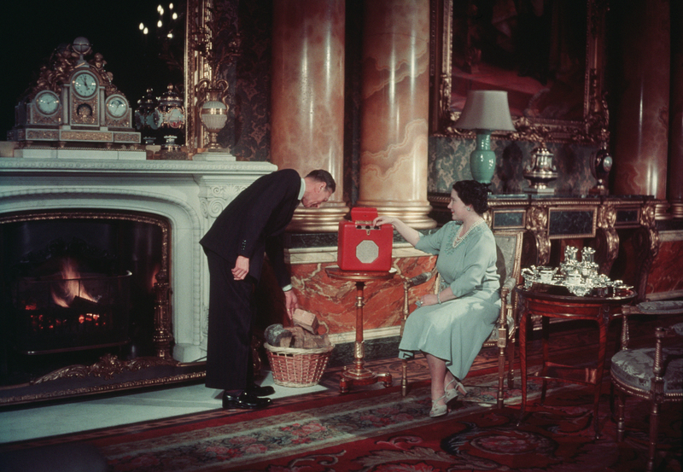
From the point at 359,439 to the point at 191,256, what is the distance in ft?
5.72

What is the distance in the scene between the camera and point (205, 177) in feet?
12.9

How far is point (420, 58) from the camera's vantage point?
4.74m

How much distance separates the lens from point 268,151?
4.64 m

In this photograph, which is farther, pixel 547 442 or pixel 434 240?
pixel 434 240

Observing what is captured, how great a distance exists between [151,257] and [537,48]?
404 cm

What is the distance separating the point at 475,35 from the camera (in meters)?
5.46

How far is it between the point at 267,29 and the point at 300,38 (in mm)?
382

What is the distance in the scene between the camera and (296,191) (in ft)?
11.3

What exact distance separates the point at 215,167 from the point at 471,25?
278 centimetres

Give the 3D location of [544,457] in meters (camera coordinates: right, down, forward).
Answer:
(0.90, 0.98, 2.82)

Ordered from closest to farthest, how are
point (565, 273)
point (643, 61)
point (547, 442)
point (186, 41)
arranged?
point (547, 442), point (565, 273), point (186, 41), point (643, 61)

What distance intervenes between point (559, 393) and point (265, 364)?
1891 millimetres

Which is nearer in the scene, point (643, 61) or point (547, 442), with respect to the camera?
point (547, 442)

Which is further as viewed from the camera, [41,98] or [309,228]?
[309,228]

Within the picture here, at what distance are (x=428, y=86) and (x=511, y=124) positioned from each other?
725mm

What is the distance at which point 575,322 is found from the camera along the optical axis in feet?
18.5

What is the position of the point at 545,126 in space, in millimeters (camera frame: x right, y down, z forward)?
(1938, -1036, 6012)

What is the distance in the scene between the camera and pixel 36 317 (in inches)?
148

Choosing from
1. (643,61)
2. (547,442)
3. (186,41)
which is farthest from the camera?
(643,61)

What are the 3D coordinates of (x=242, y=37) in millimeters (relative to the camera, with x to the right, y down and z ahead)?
(-699, -1392, 4457)

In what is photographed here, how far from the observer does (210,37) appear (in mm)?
4176

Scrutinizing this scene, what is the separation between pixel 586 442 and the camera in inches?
118
